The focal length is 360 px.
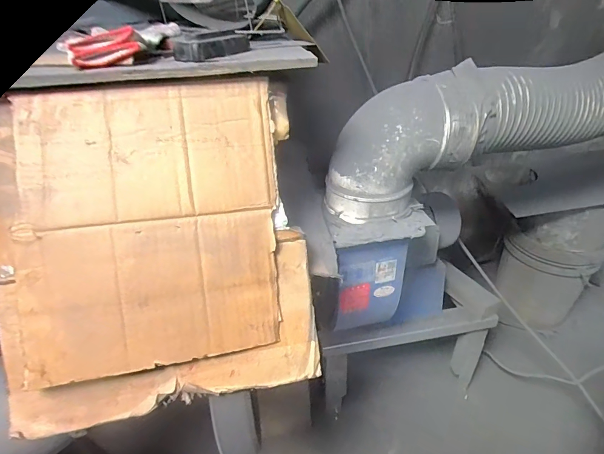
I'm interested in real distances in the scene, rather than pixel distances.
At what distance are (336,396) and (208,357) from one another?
73.6cm

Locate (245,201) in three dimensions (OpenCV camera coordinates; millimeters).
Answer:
(-69, -32, 447)

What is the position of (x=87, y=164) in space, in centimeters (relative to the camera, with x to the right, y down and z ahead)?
(-24.5, -7.1, 41.5)

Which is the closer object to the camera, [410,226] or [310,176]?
[410,226]

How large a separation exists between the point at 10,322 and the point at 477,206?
5.304 feet

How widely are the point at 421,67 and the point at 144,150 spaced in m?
1.10

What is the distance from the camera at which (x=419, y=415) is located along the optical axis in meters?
1.09

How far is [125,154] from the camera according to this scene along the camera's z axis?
1.369 feet

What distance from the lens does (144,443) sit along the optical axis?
0.92 metres

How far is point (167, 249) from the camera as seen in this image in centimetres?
42.5

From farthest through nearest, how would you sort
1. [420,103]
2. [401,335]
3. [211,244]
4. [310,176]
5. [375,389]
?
[375,389]
[401,335]
[310,176]
[420,103]
[211,244]

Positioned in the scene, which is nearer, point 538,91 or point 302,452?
point 538,91

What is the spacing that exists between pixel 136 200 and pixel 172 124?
0.328 feet

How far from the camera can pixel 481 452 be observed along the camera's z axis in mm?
1029

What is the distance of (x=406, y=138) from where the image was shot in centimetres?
59.5

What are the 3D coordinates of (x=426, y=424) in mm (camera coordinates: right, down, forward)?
(372, 588, 1080)

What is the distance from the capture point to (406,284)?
36.60 inches

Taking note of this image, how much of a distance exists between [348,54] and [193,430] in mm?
1231

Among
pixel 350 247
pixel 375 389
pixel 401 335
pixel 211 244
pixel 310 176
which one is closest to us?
pixel 211 244

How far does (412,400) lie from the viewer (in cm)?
111.7

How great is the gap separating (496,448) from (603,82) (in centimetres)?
96.2

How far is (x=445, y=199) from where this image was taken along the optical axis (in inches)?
37.79

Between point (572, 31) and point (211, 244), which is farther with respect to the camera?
point (572, 31)
